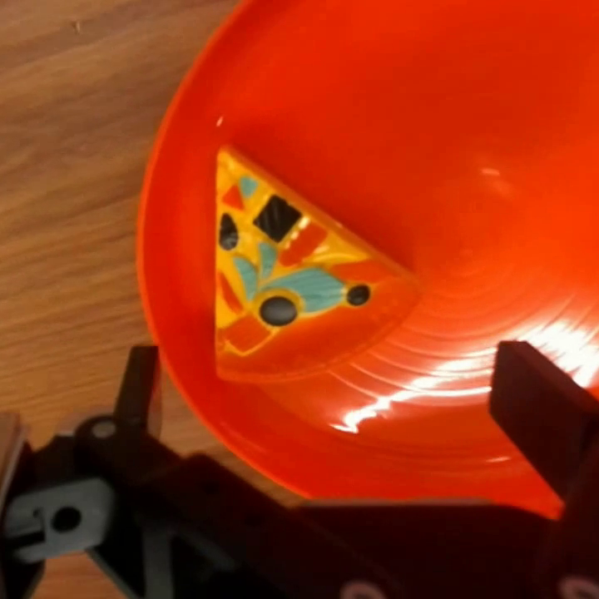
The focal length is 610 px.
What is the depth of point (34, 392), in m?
0.232
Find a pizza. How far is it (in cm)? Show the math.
Location: (282, 274)
Edge pixels: (215, 264), (398, 264)
Apparent size = 398 - 215 = 183 px
True size: about 5.6 cm
Depth = focal length * true size / apparent size = 610 * 5.6 / 183 = 18.7 cm
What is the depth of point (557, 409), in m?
0.130
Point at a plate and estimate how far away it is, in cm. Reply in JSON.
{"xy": [519, 167], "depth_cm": 17.7}
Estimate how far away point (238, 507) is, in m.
0.086
